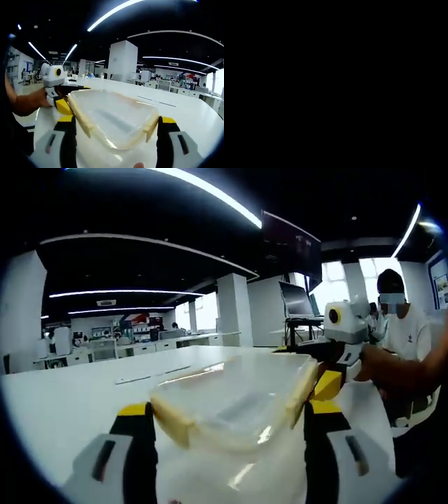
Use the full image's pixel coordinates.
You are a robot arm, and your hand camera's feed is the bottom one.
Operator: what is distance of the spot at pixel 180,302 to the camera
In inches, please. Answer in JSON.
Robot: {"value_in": 230.6}
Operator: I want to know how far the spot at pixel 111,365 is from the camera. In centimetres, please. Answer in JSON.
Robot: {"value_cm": 59.6}
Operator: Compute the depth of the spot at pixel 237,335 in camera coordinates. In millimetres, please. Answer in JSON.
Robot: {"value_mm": 4396}
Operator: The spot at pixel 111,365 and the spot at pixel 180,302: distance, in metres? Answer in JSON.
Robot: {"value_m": 5.643}
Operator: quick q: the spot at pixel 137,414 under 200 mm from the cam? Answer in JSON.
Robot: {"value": true}
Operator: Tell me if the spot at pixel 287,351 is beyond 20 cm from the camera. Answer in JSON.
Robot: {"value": true}
